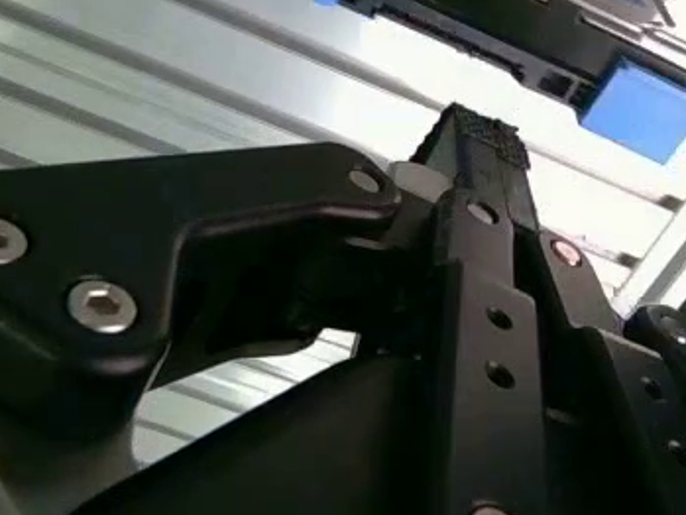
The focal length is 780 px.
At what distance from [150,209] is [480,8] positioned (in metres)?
0.114

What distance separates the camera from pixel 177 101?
373mm

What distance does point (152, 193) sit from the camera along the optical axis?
0.093 meters

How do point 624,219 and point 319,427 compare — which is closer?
point 319,427

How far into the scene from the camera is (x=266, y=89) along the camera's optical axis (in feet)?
1.194

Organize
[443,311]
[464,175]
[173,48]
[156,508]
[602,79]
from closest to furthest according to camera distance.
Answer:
[156,508] < [443,311] < [464,175] < [602,79] < [173,48]

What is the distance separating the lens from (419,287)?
0.110m

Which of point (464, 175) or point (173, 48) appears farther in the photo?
point (173, 48)

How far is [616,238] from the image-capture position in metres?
0.391

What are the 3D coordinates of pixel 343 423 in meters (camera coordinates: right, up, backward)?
(0.000, -0.017, -0.083)

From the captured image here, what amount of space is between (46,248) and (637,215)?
1.152ft

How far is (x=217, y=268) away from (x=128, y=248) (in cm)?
1.6

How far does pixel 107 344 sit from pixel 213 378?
1.365ft

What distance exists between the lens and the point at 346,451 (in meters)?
0.080

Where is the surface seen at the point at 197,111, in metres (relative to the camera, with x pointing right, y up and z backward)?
(-0.069, 0.070, -0.375)

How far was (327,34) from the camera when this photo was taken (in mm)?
344

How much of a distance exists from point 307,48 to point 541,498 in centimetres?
30.2

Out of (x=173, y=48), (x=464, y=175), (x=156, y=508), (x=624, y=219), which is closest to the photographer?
(x=156, y=508)

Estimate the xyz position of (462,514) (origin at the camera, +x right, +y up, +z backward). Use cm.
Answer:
(1.0, -2.2, -6.8)

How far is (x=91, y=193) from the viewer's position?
88mm

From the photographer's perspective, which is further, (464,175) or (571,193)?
(571,193)

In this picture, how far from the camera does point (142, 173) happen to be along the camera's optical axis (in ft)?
0.312
